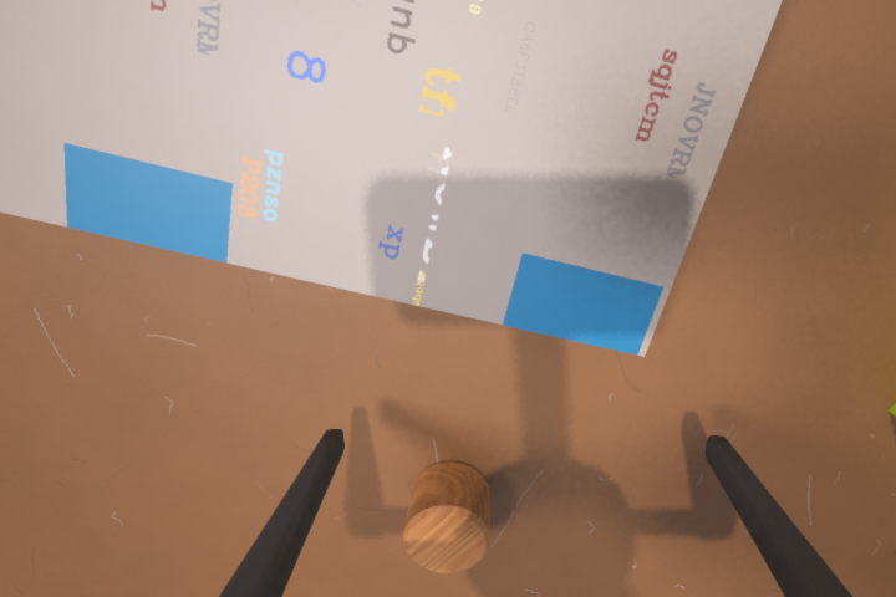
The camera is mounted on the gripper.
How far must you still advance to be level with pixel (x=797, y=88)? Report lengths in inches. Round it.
1 inch in the pointing direction.
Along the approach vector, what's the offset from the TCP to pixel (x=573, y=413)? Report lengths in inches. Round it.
Around 1 inch to go.
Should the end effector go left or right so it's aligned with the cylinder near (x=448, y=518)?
Should be left.
